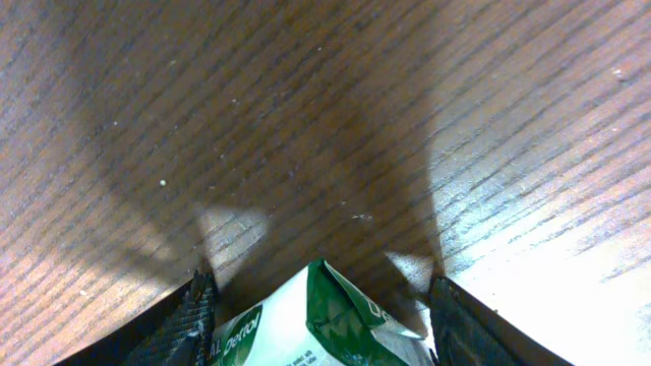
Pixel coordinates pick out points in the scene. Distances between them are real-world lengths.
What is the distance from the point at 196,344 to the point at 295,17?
0.080 meters

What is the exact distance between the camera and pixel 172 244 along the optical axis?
9.0cm

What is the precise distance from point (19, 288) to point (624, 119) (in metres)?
0.167

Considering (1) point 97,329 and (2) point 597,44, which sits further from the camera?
(1) point 97,329

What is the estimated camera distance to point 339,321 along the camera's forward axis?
0.072m

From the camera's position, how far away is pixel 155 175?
0.265ft

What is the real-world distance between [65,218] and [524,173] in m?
0.118

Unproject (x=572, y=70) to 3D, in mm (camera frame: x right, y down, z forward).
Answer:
(53, -24, 70)

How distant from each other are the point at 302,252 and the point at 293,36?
5.4cm

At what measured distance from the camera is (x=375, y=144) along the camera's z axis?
0.253ft

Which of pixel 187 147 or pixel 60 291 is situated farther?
pixel 60 291

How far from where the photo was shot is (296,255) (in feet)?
0.298

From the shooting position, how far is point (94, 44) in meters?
0.068

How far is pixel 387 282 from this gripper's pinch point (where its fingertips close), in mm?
20

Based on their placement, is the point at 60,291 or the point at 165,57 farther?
the point at 60,291

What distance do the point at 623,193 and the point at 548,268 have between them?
0.087 feet

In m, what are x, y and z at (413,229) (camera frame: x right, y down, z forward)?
(0.024, 0.013, 0.087)

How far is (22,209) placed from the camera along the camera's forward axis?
86 millimetres

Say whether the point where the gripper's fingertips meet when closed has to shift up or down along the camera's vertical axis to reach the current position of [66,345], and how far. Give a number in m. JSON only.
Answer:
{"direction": "down", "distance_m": 0.019}

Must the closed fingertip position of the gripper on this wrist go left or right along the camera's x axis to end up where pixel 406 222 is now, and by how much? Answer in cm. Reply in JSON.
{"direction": "right", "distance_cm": 2.2}

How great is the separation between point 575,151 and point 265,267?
83mm

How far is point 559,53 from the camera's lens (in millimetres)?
68

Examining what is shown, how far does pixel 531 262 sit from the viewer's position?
0.091m

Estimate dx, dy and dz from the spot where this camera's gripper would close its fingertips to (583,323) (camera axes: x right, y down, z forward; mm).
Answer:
(81, 9, 7)

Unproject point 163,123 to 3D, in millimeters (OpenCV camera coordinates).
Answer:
(-36, -13, 75)
